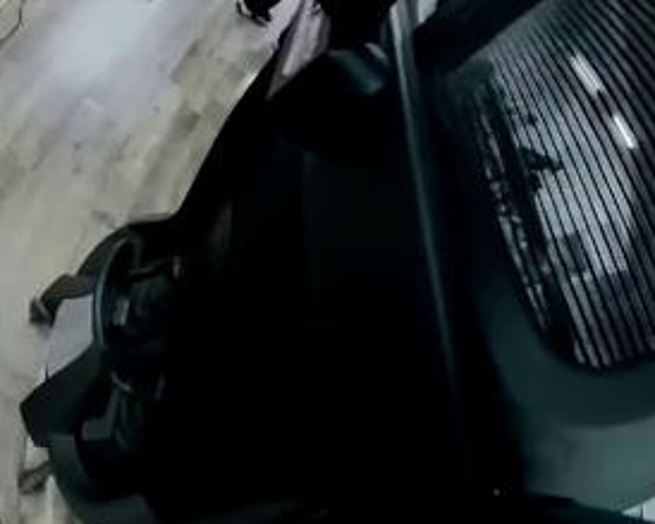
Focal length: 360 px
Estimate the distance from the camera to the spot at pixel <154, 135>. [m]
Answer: 1.27 m
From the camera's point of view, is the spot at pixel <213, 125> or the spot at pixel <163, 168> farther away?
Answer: the spot at pixel <213, 125>
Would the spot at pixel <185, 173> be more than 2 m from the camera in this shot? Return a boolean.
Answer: false
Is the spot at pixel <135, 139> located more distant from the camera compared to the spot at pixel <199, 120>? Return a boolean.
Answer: false
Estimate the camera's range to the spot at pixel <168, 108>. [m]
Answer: 1.35 m
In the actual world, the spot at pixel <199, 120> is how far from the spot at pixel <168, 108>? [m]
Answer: 0.14 m
